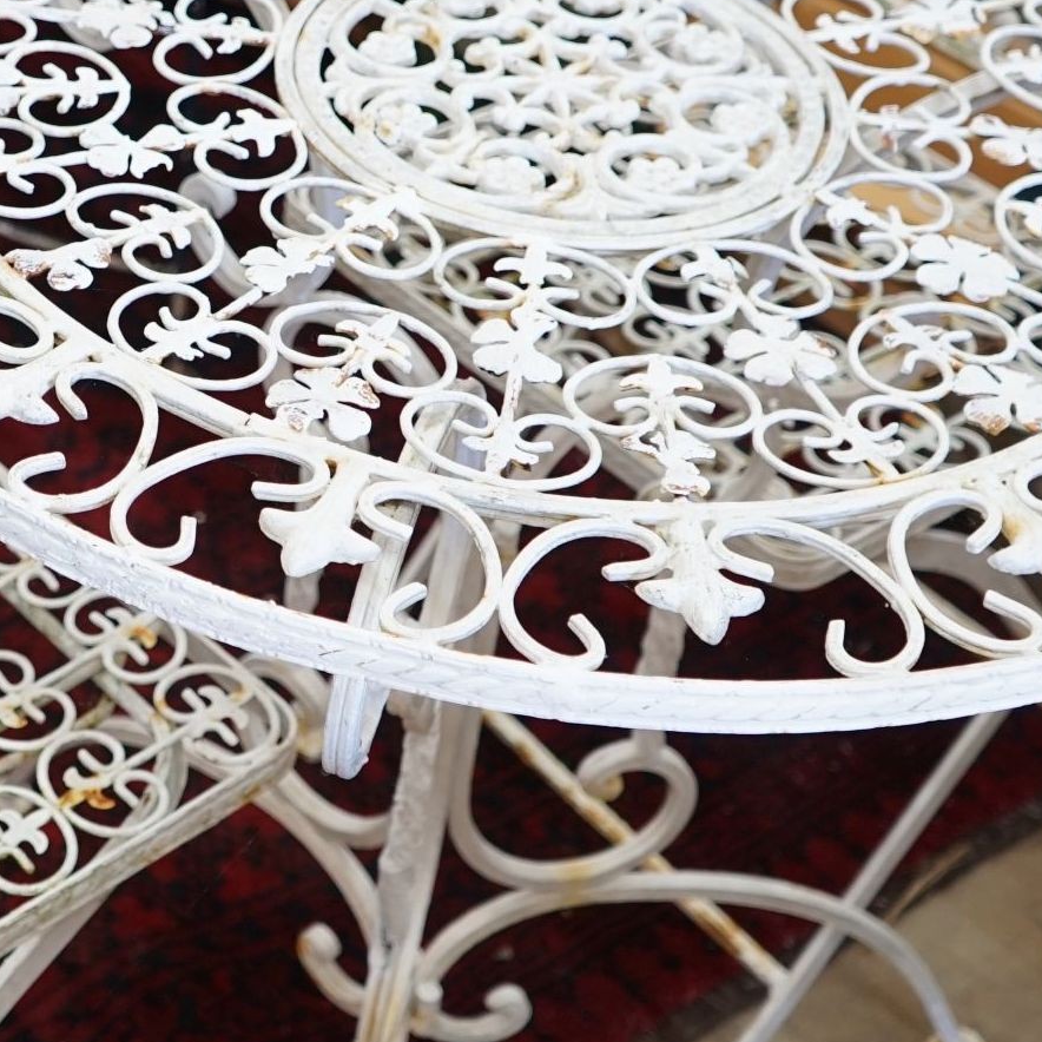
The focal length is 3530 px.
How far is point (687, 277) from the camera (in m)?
1.280
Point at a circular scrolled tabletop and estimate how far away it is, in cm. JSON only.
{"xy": [591, 205], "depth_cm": 129.0}
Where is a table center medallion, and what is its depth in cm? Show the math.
Location: (559, 93)
Opposite edges: (289, 57), (836, 131)
Size in the image = √((836 - 289)² + (131 - 57)²) = 552 px
Real size ≈ 21.1 cm
Distance from the camera = focal length × real size / size in the image = 3530 × 21.1 / 552 = 134.9 cm
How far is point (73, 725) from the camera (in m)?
1.322
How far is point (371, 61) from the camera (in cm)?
135.8
